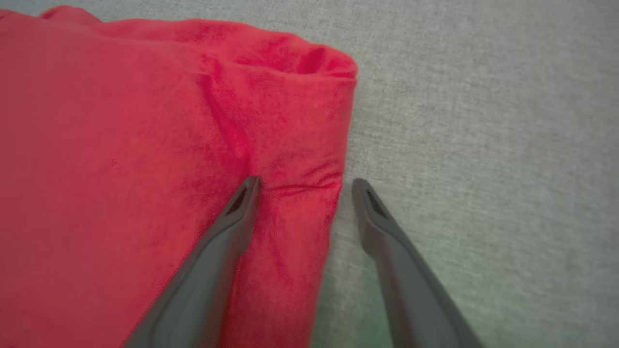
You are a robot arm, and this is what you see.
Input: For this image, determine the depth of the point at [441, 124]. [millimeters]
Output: approx. 101 mm
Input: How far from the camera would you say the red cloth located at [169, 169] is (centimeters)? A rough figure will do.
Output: approx. 10 cm
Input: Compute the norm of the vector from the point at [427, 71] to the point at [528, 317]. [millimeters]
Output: approx. 105 mm
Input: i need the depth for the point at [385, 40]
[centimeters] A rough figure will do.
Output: approx. 12 cm
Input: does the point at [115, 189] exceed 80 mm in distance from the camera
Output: yes
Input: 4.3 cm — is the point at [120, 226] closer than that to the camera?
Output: no
